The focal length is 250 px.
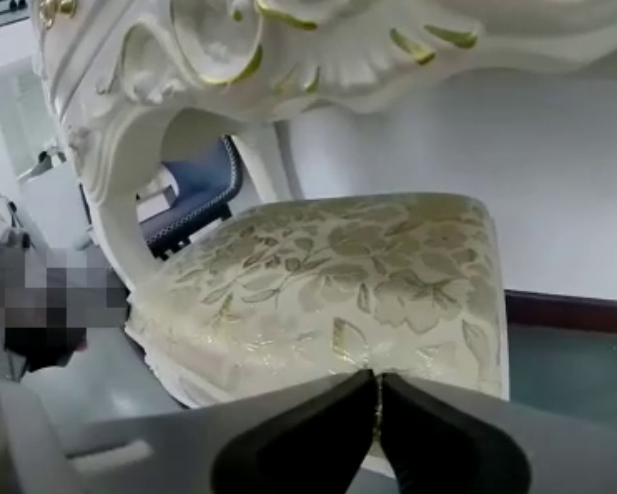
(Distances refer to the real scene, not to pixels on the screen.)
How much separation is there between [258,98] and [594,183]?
508 millimetres

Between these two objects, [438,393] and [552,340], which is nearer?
[438,393]

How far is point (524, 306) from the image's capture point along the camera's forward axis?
42.2cm

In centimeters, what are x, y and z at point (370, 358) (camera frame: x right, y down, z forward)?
(2.7, 5.3, 11.0)

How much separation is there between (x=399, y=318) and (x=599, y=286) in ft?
1.876

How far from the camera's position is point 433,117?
0.375 m

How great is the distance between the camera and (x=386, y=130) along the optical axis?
442 mm

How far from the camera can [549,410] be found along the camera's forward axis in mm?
273

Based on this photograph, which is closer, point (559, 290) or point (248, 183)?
point (559, 290)

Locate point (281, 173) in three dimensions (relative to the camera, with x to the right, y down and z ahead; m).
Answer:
(-0.067, -0.175, 0.608)

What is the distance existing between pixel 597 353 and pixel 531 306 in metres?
0.197

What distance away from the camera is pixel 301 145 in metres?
0.583

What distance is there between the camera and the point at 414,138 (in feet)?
1.367

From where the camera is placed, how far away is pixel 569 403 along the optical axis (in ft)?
0.845

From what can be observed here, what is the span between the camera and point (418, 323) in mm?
109

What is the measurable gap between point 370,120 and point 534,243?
412 millimetres

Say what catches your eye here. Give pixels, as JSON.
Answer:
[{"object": "cushion", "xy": [345, 275]}]

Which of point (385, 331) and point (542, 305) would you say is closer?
point (385, 331)
